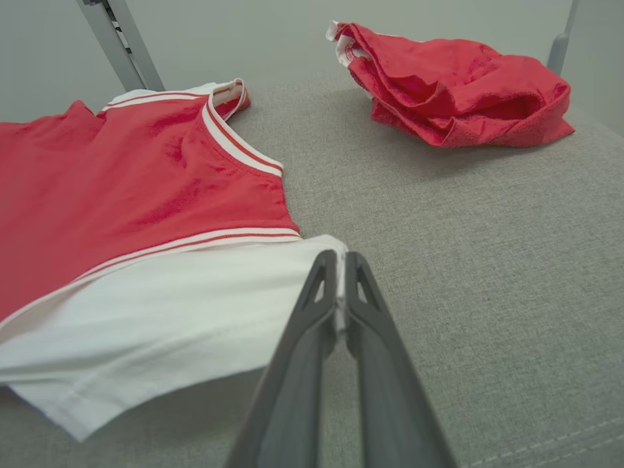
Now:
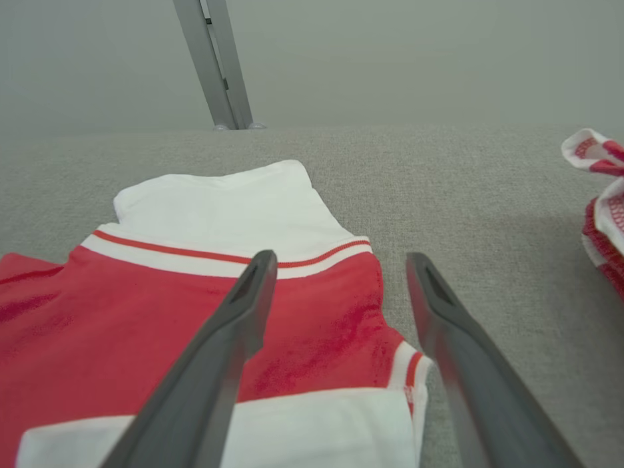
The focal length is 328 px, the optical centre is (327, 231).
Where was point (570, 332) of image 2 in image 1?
[349, 124]
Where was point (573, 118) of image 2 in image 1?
hidden
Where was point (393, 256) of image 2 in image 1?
[260, 121]
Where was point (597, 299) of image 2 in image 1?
[367, 111]
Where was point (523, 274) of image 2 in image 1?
[331, 111]
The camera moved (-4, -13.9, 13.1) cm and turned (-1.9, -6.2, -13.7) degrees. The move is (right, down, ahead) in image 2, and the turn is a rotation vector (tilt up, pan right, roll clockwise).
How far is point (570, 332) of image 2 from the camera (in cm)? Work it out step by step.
Same point in image 1: (349, 124)
Lens distortion: small
Corrected for the turn = (349, 124) rotated by (1.9, 6.2, 13.7) degrees = (412, 123)
Shift in y = 123 - 332 = -209 px
Pixels from centre = 123 - 231 = -108 px
Depth = (focal length * move down - pixels from centre * move ahead) / shift = (328 * (-13.9) - (-108) * 13.1) / (-209) = (-4559.2 - (-1414.8)) / (-209) = -3144.4 / (-209) = 15.0 cm
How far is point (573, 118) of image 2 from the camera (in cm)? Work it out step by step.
Same point in image 1: hidden, so can't triangulate
Depth ~ 56.9 cm
